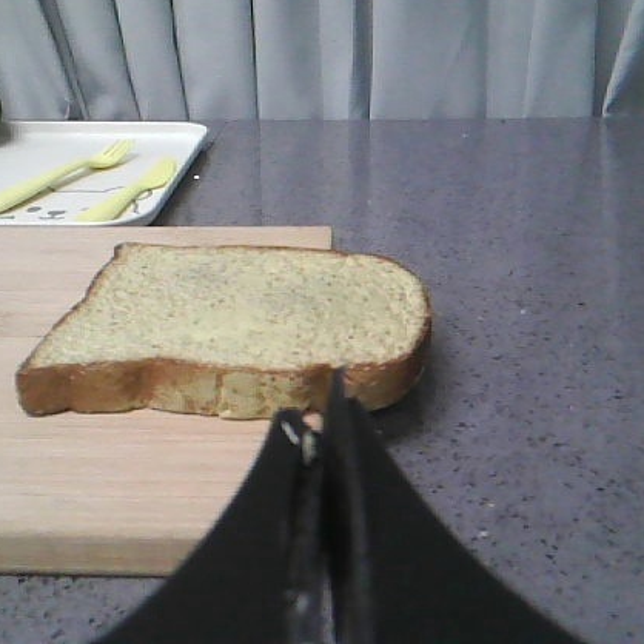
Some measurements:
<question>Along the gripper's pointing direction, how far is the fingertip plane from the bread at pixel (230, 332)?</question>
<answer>Around 0.155 m</answer>
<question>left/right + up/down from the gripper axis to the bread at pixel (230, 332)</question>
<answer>Left 0.032 m; down 0.054 m</answer>
